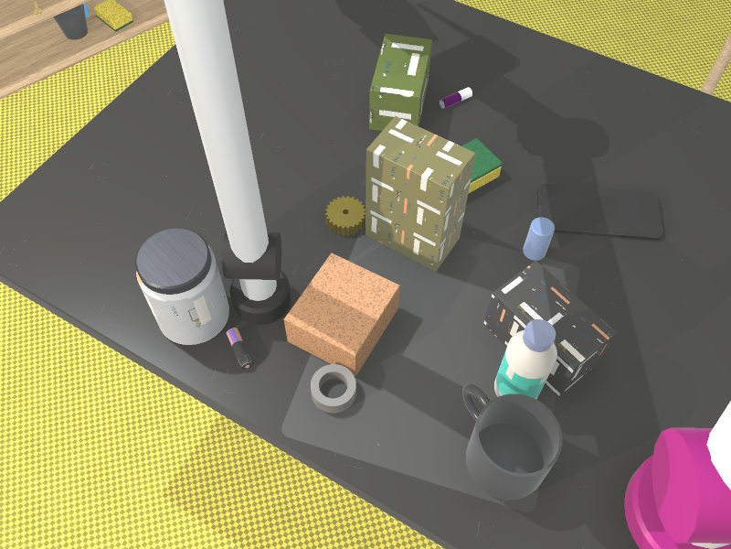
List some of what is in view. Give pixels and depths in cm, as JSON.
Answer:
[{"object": "battery", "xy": [239, 348], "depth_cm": 83.7}, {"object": "gear", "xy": [345, 216], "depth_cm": 93.7}]

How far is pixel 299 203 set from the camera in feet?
3.184

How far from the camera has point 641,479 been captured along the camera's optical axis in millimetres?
737

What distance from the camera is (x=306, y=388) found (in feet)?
2.708

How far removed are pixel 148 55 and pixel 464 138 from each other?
4.443 ft

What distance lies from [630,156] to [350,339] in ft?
1.650

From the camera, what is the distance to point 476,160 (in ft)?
3.204

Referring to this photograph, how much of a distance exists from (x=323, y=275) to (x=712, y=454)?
17.14 inches

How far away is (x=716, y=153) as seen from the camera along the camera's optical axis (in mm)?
1025

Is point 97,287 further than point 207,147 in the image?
Yes

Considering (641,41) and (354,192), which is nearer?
(354,192)

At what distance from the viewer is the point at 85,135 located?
103.4cm

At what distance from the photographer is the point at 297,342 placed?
84.4cm

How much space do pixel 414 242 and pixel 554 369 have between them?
0.737 feet

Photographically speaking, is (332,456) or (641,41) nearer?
(332,456)

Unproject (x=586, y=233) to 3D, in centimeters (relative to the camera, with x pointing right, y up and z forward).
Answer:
(28.4, 5.2, 94.2)

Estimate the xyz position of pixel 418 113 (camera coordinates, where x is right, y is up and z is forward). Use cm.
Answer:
(7.4, 22.1, 100.7)

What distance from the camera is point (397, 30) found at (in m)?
1.163
